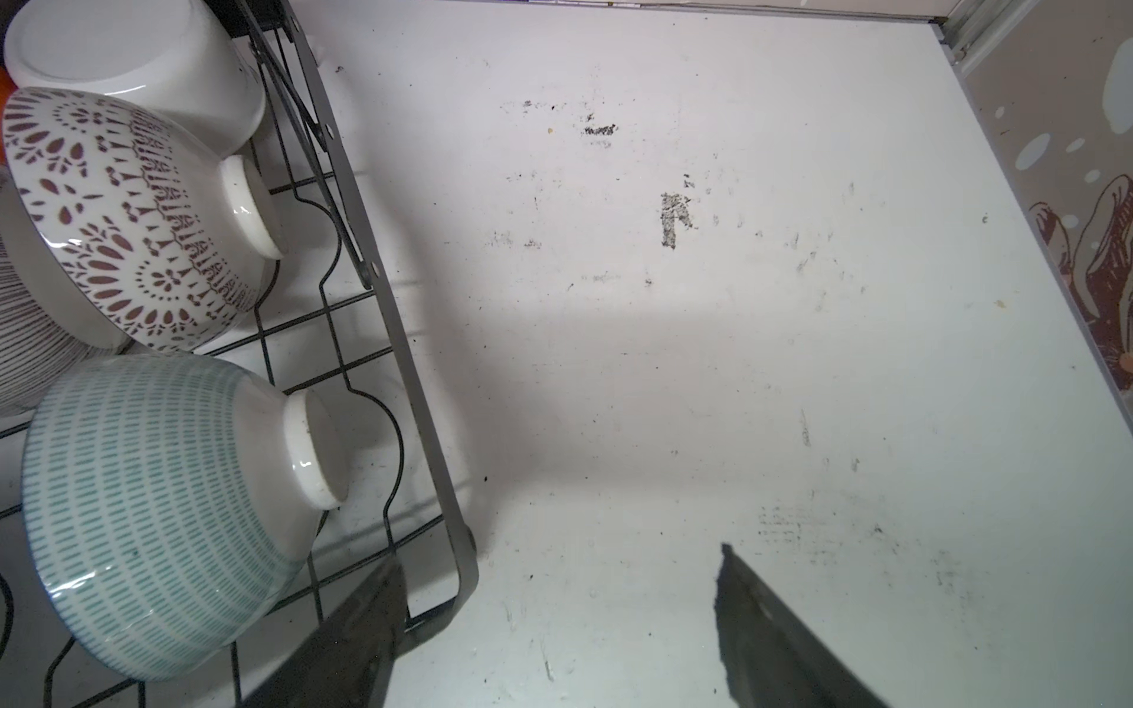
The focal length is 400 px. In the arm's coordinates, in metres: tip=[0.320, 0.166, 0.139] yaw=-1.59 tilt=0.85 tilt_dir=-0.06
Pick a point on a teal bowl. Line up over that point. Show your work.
Teal bowl: pixel (186, 470)
Going straight down, the gripper lands at: (548, 544)
Gap right in the picture ≈ -0.114 m
Gap up in the picture ≈ 0.025 m
Picture right, in the arm's axes = (cos(yaw), sin(yaw)) = (cos(-1.59), sin(-1.59)) = (-0.019, -1.000)
Picture up, in the arm's axes = (-sin(yaw), cos(yaw)) = (1.000, -0.019)
Move = gap right × picture right + gap up × picture up = -0.114 × (-0.019, -1.000) + 0.025 × (1.000, -0.019) = (0.027, 0.114) m
Goal = tip + move = (0.320, 0.166) + (0.027, 0.114) = (0.347, 0.280) m
Length of the move = √(0.027² + 0.114²) = 0.117 m
Already lined up (within 0.02 m)? 0.117 ≥ 0.02, so no
